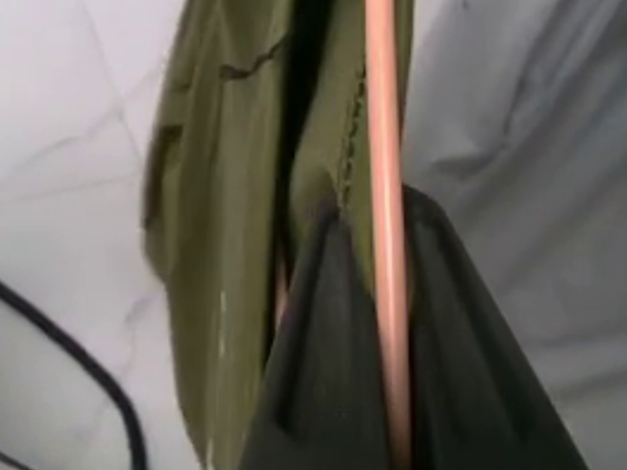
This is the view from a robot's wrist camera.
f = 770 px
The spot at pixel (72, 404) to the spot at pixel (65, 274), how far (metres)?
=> Approx. 0.205 metres.
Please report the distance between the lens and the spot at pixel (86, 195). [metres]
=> Approx. 1.251 metres.
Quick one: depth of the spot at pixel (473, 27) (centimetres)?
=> Approx. 43.9 centimetres.
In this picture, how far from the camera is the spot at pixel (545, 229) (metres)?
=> Approx. 0.548 metres.
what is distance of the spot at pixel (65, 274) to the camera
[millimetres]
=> Approx. 1181 millimetres.
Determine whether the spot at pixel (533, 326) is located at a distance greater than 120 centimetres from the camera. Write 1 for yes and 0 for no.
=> 0
